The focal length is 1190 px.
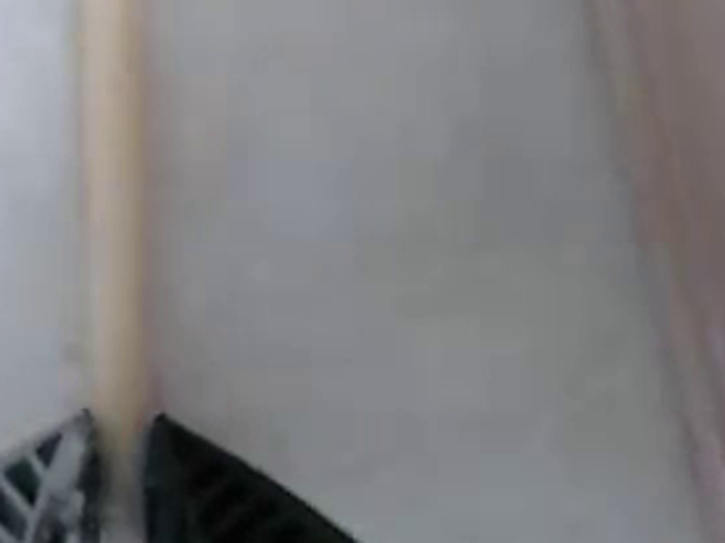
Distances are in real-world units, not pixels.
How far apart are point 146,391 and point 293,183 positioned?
28 mm

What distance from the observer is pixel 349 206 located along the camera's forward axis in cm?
12.4

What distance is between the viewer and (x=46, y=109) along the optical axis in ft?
0.390

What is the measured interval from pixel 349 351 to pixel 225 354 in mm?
13

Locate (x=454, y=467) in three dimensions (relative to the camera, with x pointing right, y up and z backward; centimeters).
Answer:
(1.0, -2.1, -13.4)

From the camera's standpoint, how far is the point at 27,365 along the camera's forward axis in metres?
0.126

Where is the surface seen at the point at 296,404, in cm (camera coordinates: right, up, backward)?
(-0.7, -1.4, -12.9)

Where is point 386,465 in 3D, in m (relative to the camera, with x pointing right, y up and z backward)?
(0.002, -0.021, -0.133)

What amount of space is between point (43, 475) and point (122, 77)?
4.0cm

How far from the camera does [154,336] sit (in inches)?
4.96

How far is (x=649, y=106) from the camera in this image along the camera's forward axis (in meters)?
0.123

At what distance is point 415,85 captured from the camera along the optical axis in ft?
0.401

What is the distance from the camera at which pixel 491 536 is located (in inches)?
5.39

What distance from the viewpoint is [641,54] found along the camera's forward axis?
4.75 inches

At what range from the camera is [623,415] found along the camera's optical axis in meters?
0.134
